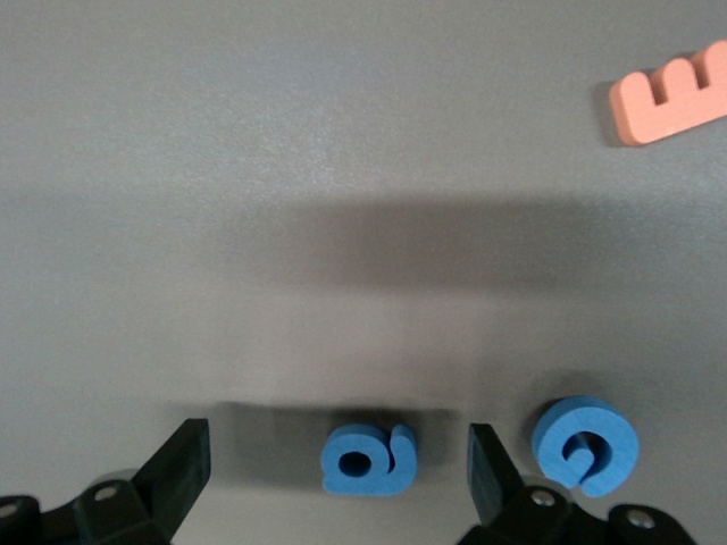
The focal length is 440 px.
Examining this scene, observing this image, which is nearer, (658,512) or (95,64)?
(658,512)

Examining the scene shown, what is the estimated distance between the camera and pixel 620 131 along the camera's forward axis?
13.4 cm

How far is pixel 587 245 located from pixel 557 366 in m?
0.04

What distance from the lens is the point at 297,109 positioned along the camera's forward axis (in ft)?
0.46

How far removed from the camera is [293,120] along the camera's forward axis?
0.14 metres

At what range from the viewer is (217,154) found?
0.477 feet

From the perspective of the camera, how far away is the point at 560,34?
0.434 ft

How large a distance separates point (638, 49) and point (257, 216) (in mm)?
129

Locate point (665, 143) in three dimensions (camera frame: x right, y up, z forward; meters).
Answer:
(0.092, 0.041, 0.135)

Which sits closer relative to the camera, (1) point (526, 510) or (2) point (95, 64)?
(1) point (526, 510)

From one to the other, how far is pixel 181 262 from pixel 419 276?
8.2cm

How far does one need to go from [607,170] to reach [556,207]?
19 millimetres

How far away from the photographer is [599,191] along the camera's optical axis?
0.14 meters

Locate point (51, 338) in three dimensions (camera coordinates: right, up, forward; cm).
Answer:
(-11.6, -2.3, 16.1)

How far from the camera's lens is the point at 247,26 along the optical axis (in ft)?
0.45

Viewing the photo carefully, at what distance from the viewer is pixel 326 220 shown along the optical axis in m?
0.15

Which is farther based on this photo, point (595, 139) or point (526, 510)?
point (595, 139)
